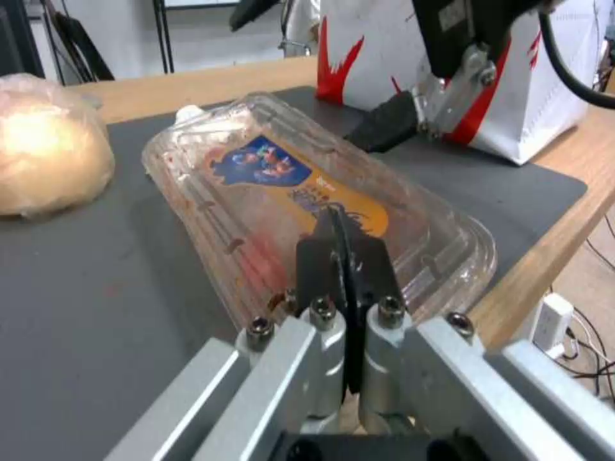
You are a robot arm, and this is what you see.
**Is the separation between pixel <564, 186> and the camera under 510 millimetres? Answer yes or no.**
Yes

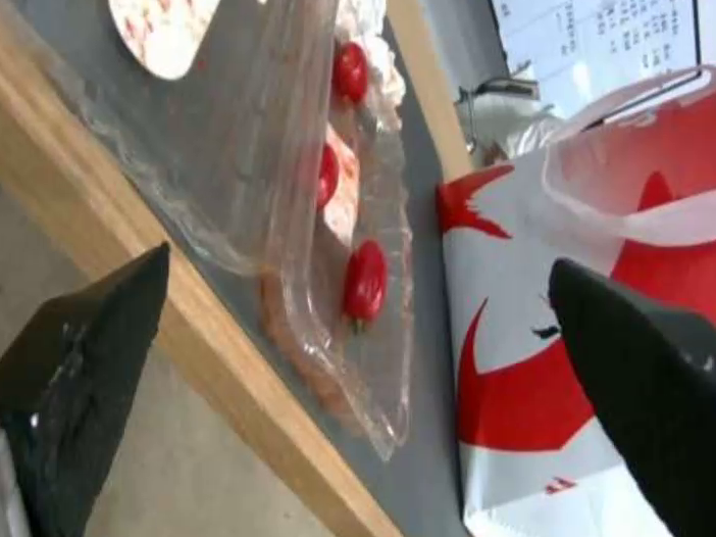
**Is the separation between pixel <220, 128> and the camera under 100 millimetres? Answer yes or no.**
No

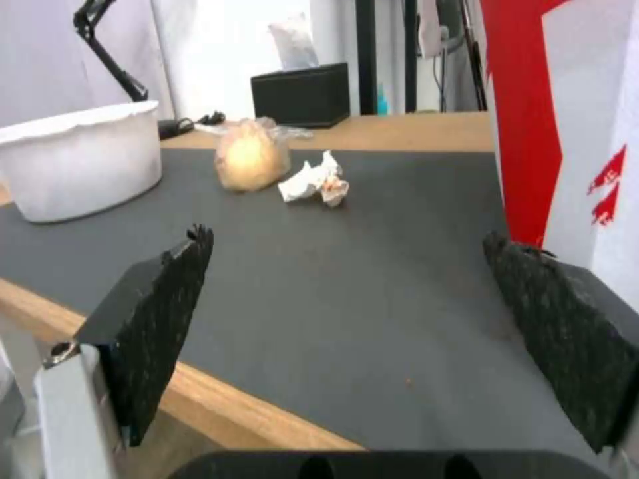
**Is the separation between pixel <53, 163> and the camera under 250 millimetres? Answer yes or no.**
No

